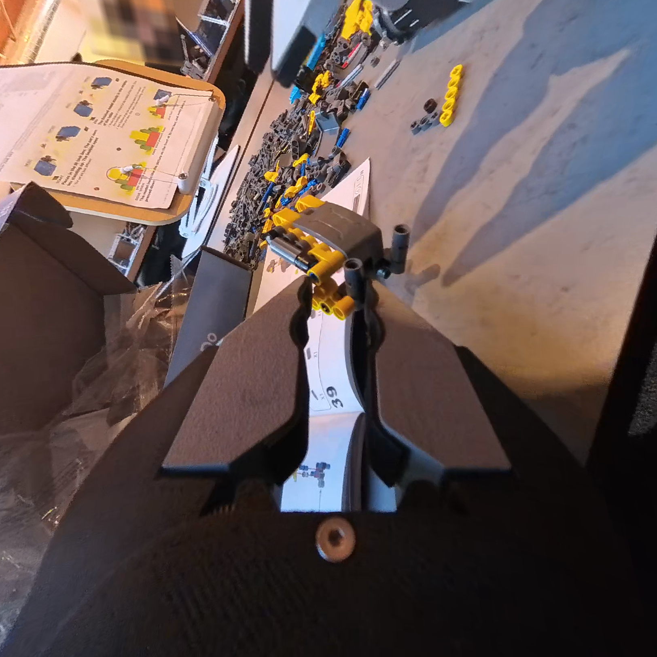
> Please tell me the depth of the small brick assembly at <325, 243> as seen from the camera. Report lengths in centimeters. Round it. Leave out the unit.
14
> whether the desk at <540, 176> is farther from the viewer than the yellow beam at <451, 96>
no
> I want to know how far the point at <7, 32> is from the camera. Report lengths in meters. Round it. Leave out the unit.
4.67
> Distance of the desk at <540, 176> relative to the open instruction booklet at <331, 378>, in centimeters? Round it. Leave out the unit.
13
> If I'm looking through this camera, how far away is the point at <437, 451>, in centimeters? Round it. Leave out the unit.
7
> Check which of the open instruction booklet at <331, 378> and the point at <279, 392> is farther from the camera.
open instruction booklet at <331, 378>
